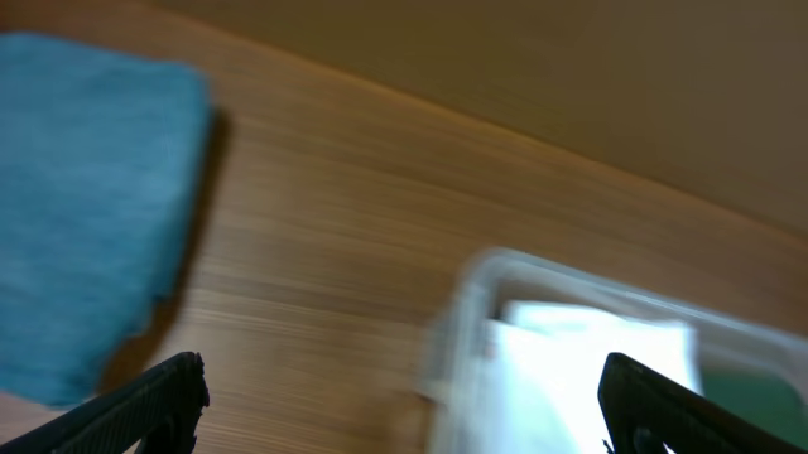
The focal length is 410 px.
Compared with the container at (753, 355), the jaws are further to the left in the image.
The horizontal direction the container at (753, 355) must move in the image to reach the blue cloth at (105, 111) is left.
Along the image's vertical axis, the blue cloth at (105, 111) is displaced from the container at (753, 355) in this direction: up.
